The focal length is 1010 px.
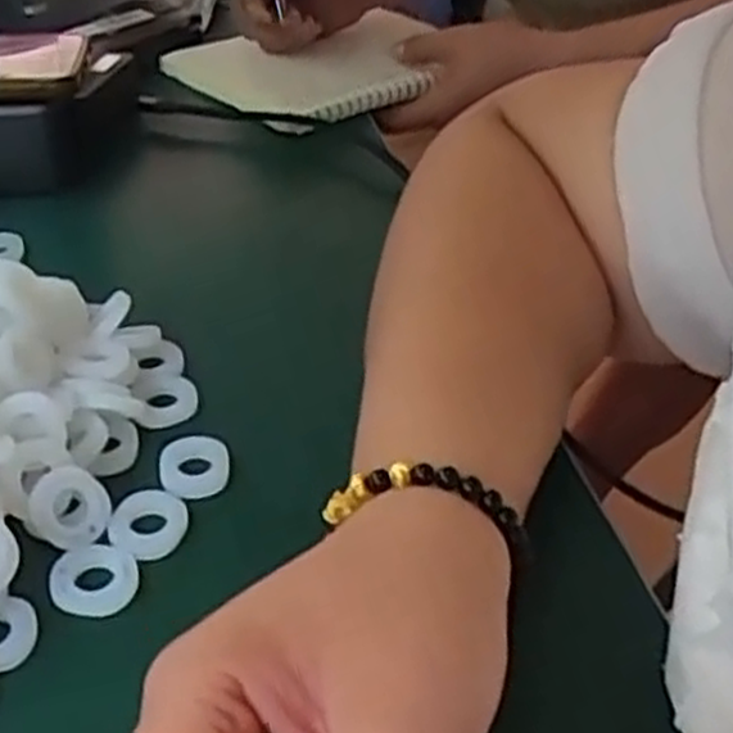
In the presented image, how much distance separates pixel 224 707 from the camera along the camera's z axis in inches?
7.86

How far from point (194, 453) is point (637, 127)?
0.648 ft

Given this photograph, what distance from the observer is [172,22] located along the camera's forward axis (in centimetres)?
67.0

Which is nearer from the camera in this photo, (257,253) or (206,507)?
(206,507)

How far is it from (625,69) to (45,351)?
25.4 cm

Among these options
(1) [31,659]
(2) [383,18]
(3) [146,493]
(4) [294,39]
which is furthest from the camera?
(2) [383,18]

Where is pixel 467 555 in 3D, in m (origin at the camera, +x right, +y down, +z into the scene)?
(0.024, 0.045, 0.250)

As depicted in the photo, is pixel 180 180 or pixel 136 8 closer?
pixel 180 180

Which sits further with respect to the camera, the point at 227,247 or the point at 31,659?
the point at 227,247

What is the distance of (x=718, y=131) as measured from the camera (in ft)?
1.073

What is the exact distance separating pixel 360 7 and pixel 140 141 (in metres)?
0.221

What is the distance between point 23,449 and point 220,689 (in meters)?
0.160

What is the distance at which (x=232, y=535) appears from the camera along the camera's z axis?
350 mm

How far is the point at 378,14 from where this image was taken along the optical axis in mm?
700

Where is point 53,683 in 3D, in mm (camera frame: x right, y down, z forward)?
(-92, 93, 299)

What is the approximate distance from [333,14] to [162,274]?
0.260 metres

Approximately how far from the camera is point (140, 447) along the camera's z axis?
0.370m

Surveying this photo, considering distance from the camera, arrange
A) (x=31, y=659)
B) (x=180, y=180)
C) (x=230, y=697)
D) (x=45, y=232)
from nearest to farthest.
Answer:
(x=230, y=697), (x=31, y=659), (x=45, y=232), (x=180, y=180)

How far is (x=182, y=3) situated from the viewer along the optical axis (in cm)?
71.4

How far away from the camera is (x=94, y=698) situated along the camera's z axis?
0.982ft

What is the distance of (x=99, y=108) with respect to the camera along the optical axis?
546mm

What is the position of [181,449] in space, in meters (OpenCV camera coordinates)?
(-0.068, 0.031, 0.370)

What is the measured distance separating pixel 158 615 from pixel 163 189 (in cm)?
28.7
